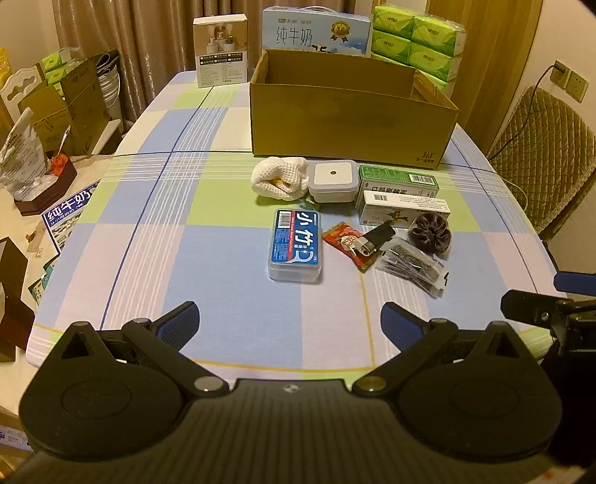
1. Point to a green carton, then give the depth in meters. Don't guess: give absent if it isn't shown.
(x=398, y=183), 0.342 meters
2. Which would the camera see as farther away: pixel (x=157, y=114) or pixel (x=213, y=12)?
pixel (x=213, y=12)
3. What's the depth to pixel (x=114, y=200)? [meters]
0.368
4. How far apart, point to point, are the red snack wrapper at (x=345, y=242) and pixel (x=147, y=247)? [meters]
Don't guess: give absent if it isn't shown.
0.246
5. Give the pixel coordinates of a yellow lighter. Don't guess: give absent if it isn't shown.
absent
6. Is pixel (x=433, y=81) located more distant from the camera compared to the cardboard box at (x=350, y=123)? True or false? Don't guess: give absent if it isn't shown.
True
